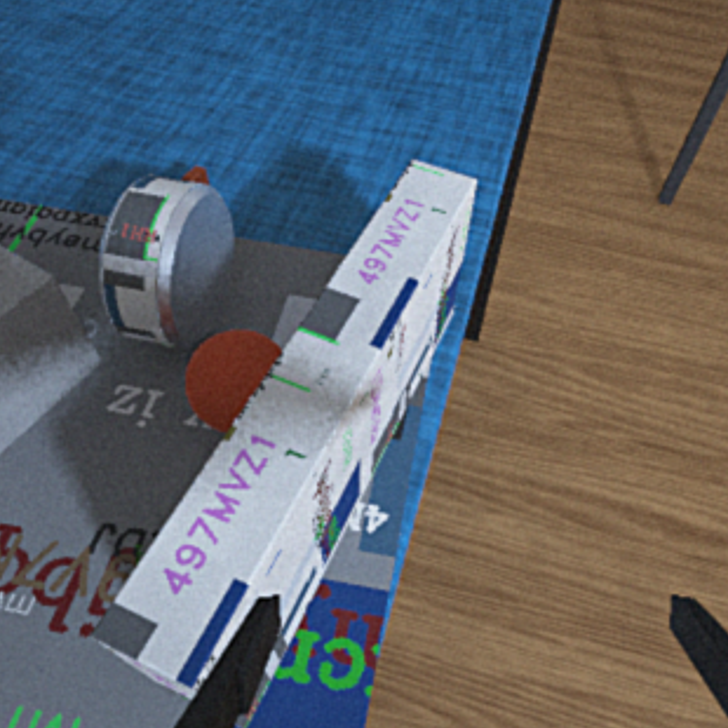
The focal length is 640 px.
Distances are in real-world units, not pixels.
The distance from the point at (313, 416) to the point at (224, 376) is 85 millimetres.
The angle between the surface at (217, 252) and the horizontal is 90°.
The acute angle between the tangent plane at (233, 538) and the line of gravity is 90°.
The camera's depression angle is 55°.
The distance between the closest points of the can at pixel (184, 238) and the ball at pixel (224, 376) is 13 millimetres.
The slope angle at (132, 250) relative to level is 36°.
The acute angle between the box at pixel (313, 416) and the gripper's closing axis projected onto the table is 68°.
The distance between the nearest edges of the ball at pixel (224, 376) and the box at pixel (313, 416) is 16 millimetres.
